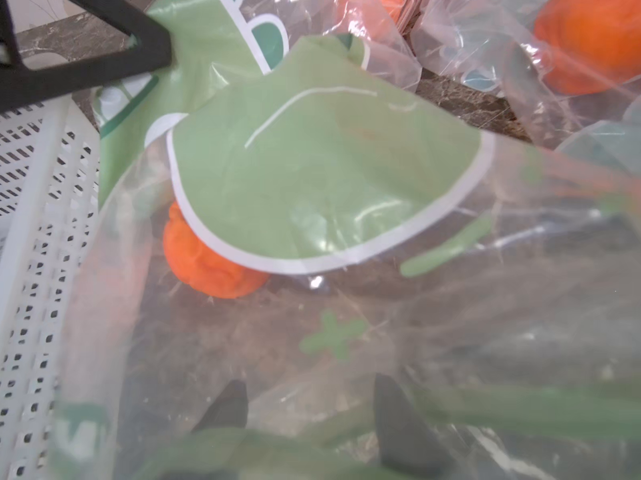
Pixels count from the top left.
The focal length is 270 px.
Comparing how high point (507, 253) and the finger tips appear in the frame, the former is higher.
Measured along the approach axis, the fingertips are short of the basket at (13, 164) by 16.7 cm.
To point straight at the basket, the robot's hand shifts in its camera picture up.
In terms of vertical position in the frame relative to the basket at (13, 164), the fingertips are further down.
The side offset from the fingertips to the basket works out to 25.6 cm to the left.
